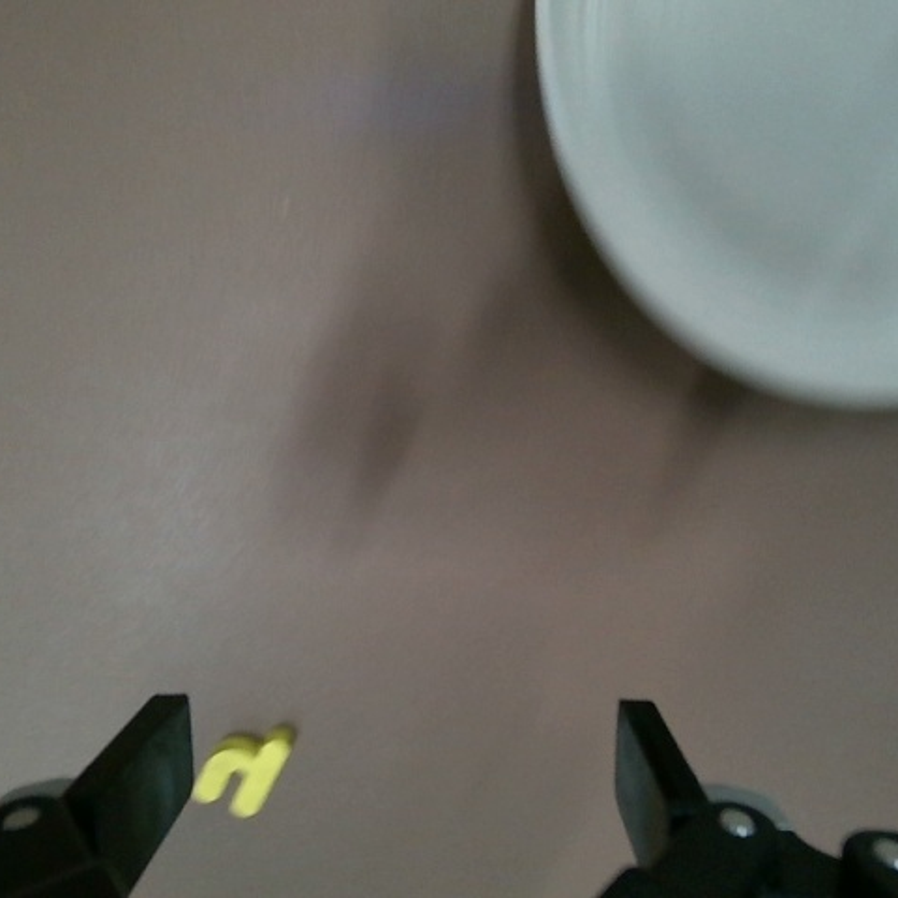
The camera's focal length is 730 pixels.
Operator: gripper to the plate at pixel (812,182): go left or go right?
Robot: right
Operator: What's the approach-axis offset to the plate from the fingertips?
Robot: ~54 millimeters
Operator: in the cam frame, jaws up or down toward the plate
Robot: up
